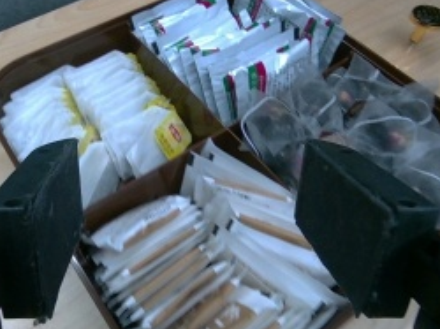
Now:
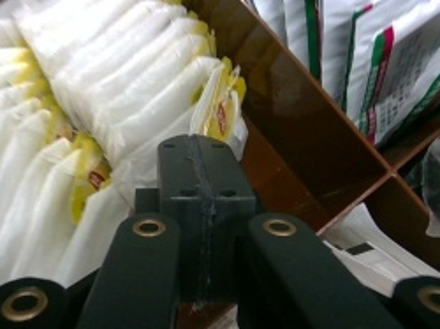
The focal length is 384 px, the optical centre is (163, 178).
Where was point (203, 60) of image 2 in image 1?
[148, 93]
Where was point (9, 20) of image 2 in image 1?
[60, 75]
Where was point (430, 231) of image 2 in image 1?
[240, 148]
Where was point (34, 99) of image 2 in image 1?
[67, 108]
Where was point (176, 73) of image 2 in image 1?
[135, 96]
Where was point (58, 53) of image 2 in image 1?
[81, 88]
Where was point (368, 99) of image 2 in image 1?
[231, 110]
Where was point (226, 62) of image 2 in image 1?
[162, 96]
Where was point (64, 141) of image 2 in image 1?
[79, 126]
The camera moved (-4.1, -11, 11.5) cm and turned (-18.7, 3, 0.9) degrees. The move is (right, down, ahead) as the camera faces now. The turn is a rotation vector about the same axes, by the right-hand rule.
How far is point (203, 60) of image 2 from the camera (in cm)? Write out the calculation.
Same point in image 1: (148, 93)
Lens distortion: small
With the camera's turn undone = (148, 93) rotated by (18.7, -3, -0.9) degrees = (121, -55)
Disparity in y = -55 − 60 = -115 px
Pixels from centre = -55 − 178 = -233 px
Depth = (focal length × move down − pixels from centre × move ahead) ÷ disparity = (384 × (-11) − (-233) × 11.5) ÷ (-115) = (-4224 − (-2679.5)) ÷ (-115) = -1544.5 ÷ (-115) = 13.4 cm
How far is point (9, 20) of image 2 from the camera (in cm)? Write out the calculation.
Same point in image 1: (60, 75)
Lens distortion: small
With the camera's turn undone = (60, 75) rotated by (18.7, -3, -0.9) degrees = (16, -79)
Disparity in y = -79 − 20 = -99 px
Pixels from centre = -79 − 178 = -257 px
Depth = (focal length × move down − pixels from centre × move ahead) ÷ disparity = (384 × (-11) − (-257) × 11.5) ÷ (-99) = (-4224 − (-2955.5)) ÷ (-99) = -1268.5 ÷ (-99) = 12.8 cm
